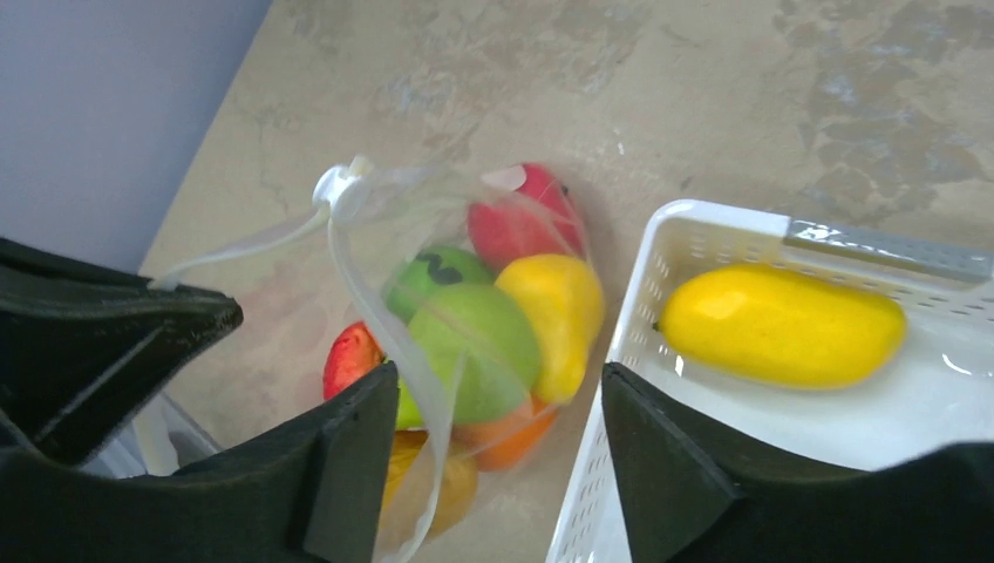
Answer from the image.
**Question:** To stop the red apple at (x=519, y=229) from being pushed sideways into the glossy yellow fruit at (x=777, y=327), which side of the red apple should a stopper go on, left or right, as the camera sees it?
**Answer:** right

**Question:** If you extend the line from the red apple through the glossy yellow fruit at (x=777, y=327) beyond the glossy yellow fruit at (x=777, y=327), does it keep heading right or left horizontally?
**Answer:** right

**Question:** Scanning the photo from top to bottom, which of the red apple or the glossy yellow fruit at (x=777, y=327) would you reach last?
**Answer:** the glossy yellow fruit

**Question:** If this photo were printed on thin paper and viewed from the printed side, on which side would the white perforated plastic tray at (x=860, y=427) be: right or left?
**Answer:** right

